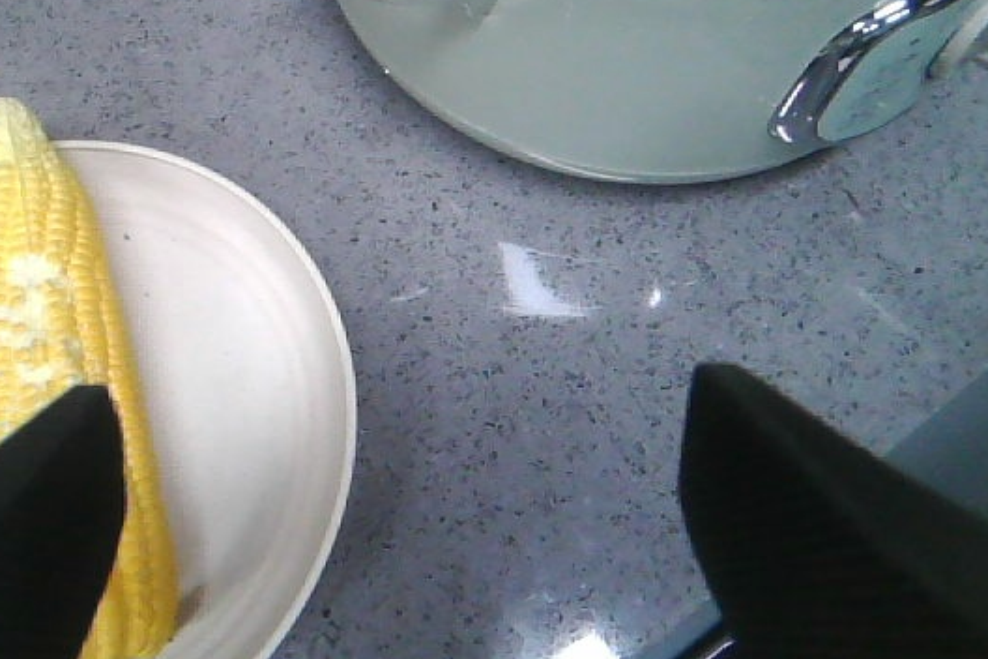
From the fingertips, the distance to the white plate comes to 207mm.
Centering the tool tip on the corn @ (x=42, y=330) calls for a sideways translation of 104mm left.
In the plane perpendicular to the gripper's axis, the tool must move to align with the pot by 89mm right and 23mm up.
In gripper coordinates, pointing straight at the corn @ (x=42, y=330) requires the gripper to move down.
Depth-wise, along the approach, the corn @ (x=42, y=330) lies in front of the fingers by 140mm.
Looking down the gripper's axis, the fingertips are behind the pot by 149mm.
